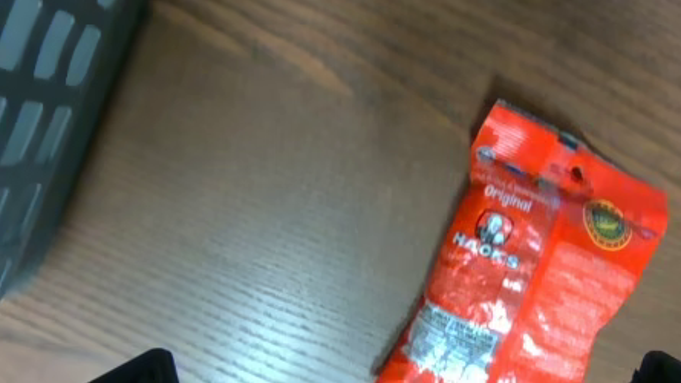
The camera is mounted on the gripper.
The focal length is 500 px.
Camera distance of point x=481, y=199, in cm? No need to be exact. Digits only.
24
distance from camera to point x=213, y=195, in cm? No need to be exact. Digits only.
28
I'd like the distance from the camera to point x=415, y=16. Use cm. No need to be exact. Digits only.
27
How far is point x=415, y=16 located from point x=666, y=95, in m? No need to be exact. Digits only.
0.15
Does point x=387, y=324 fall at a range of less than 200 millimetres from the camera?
No
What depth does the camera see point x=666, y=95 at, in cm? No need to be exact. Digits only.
26
